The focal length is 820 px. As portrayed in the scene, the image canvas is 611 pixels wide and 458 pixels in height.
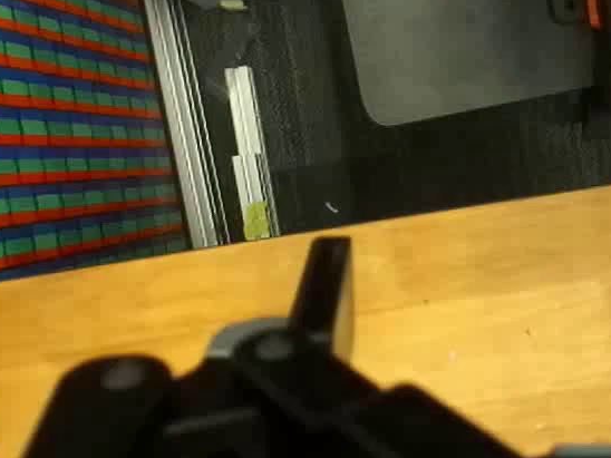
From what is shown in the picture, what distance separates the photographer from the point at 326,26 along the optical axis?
56.85 inches

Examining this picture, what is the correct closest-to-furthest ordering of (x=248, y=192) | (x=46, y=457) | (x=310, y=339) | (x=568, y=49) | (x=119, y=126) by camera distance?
(x=46, y=457) < (x=310, y=339) < (x=568, y=49) < (x=119, y=126) < (x=248, y=192)

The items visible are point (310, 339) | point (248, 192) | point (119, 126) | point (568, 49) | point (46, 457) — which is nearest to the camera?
point (46, 457)

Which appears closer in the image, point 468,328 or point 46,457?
point 46,457

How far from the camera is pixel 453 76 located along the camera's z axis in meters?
0.604

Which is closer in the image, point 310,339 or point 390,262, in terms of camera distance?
point 310,339

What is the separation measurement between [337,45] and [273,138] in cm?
20.1

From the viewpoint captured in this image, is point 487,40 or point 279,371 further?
point 487,40

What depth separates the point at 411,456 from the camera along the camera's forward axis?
8.6 centimetres

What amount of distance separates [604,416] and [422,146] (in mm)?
855

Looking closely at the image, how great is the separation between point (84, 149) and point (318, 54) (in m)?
0.490

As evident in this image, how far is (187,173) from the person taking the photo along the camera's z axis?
4.638ft

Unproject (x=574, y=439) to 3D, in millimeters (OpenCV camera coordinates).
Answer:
(204, 161, 602)

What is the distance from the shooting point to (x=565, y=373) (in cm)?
60.1

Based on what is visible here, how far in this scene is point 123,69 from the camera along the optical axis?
1273 mm

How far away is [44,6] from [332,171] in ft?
1.816

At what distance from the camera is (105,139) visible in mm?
1194

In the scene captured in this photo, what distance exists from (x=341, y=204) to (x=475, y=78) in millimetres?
855

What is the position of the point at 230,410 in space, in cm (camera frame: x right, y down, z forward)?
(-1.0, 2.4, 11.4)

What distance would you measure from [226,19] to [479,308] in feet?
3.349

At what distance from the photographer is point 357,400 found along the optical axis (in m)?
0.099

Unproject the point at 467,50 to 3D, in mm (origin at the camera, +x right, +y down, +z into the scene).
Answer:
(121, -134, 600)

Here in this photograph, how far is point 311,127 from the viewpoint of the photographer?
1461mm
